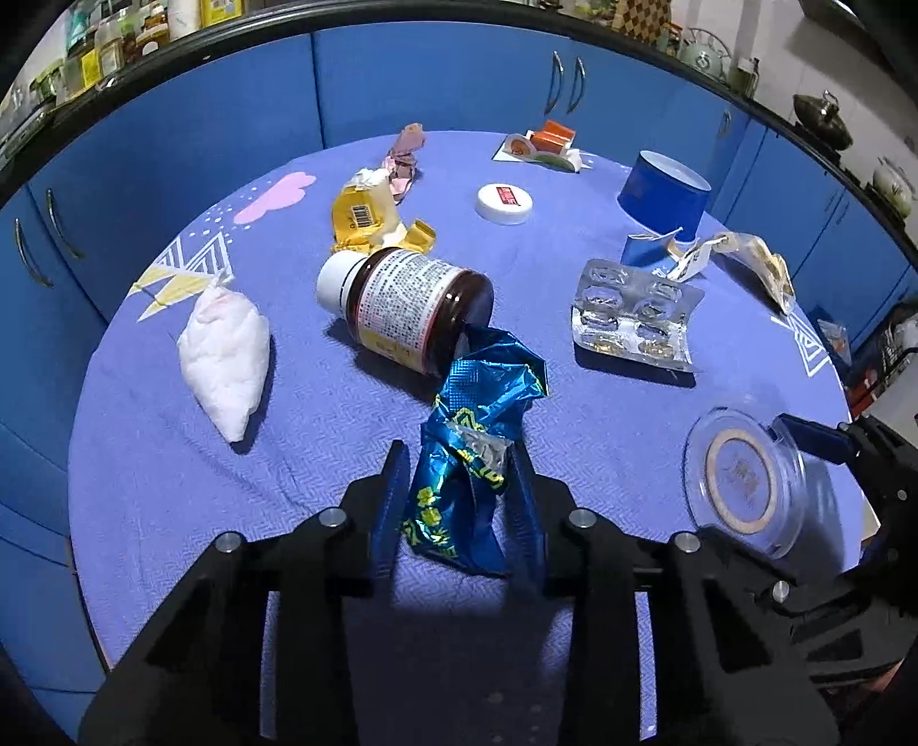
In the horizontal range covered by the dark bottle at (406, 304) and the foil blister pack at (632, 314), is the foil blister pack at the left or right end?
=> right
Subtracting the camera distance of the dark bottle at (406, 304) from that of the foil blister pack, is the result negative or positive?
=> positive
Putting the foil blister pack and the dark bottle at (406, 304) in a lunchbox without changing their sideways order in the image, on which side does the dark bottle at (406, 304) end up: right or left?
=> left
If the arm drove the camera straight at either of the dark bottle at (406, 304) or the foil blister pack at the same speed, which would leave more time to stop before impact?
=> the foil blister pack
